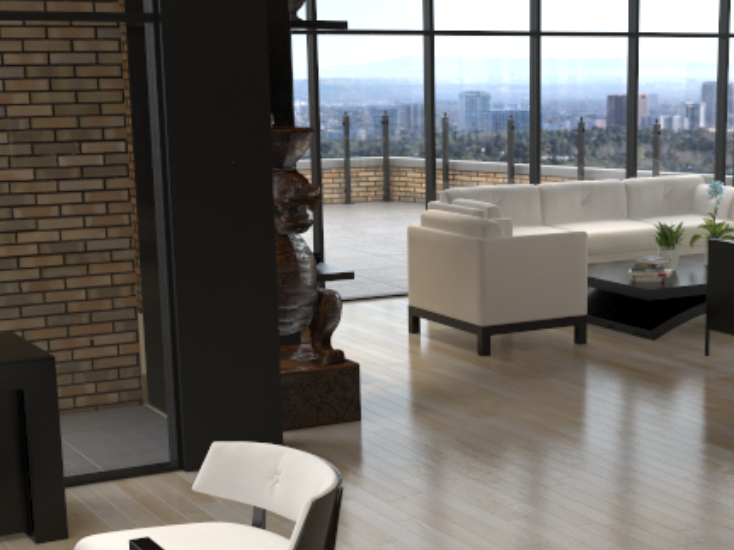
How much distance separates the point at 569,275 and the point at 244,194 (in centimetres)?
337

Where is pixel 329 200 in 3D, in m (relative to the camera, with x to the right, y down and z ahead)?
(-0.27, -0.56, 11.68)

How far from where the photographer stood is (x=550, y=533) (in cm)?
594

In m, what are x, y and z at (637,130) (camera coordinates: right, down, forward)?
(2.32, -1.24, 12.90)

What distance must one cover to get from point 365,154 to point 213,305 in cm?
497

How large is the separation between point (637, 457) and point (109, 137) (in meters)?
2.81

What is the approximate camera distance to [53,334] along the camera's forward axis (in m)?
6.76

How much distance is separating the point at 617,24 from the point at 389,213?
2.62 m

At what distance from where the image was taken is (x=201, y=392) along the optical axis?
6994 millimetres

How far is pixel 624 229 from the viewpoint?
11.8 meters

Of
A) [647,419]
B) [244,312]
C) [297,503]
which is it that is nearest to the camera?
[297,503]

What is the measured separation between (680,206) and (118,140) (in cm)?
701

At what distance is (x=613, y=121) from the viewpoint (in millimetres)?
12772

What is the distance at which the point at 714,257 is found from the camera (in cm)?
927

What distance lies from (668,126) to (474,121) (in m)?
1.96

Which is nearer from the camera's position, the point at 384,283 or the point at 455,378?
the point at 455,378

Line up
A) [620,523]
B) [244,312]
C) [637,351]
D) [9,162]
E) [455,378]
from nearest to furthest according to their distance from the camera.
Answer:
[620,523] < [9,162] < [244,312] < [455,378] < [637,351]

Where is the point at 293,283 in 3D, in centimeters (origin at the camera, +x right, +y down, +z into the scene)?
(-37, 5, 776)

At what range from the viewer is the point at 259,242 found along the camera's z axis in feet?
23.1

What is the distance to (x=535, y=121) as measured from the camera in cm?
1238

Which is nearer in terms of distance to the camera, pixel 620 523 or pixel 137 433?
pixel 620 523

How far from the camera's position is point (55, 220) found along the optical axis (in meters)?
6.71

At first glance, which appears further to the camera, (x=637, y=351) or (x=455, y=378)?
(x=637, y=351)
